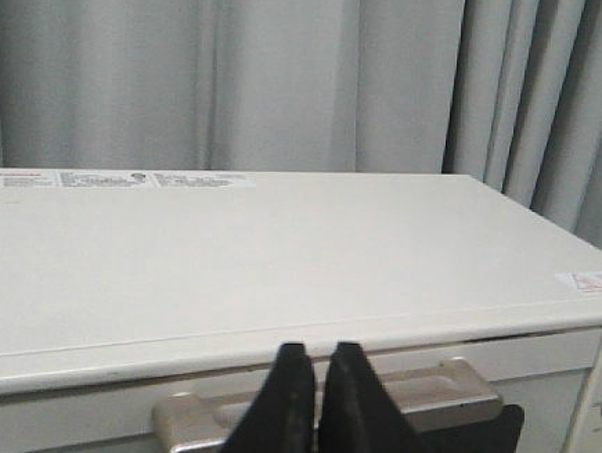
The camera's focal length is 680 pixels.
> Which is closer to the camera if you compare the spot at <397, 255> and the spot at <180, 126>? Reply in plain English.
The spot at <397, 255> is in front.
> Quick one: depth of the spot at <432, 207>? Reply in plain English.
The depth is 43.4 cm.
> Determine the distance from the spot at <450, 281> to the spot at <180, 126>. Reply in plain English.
Roughly 28.6 cm.
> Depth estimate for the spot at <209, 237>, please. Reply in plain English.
Roughly 33.7 cm.
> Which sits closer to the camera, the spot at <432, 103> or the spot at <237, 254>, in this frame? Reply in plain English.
The spot at <237, 254> is nearer.
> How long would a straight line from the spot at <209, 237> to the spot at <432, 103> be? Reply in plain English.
Somewhere around 34.4 cm.
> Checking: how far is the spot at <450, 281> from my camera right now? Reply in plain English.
Its depth is about 32.8 cm.
